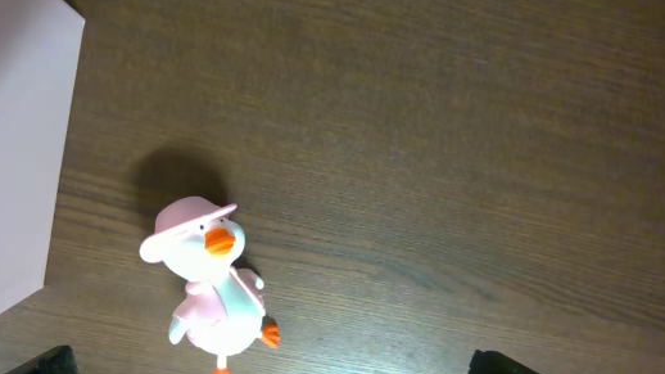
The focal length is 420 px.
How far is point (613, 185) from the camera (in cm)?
31.8
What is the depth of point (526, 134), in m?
0.307
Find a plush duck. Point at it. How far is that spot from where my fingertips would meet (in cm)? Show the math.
Where the fingertips would meet: pixel (277, 370), depth ≈ 9.5 cm
Plush duck: pixel (195, 242), depth ≈ 24.6 cm
Forward = object depth - fingertip depth = 24.6 - 9.5 = 15.1 cm
Right of the fingertips ≈ -4.9 cm
Down from the fingertips ≈ -2.0 cm
Total distance = √(forward² + right² + down²) = √(15.1² + (-4.9)² + (-2.0)²) = 16.0 cm
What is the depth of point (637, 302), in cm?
33.2
